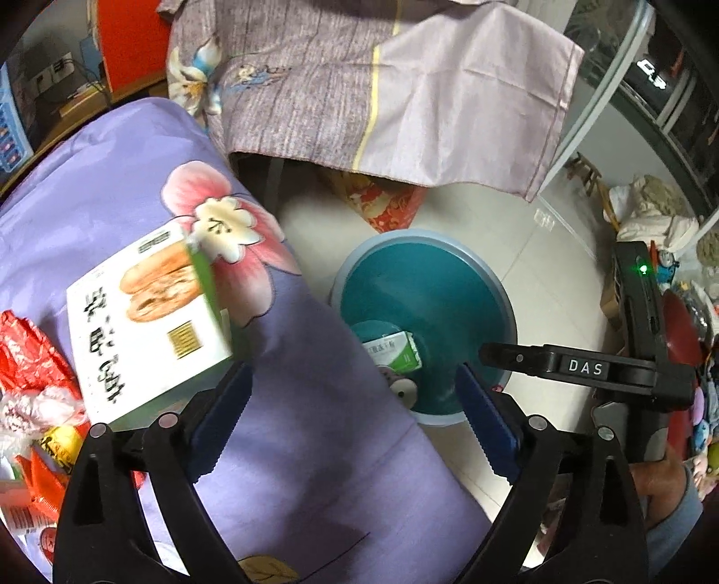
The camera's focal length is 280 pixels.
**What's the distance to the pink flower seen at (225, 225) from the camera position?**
19.3 centimeters.

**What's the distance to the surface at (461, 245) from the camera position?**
34.8 centimeters.

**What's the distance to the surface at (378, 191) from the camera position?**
77.2 centimeters.

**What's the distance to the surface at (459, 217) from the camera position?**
101.6 centimeters.

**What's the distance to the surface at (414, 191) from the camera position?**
68.8 centimeters.

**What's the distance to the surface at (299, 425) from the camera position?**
15.8 centimeters.

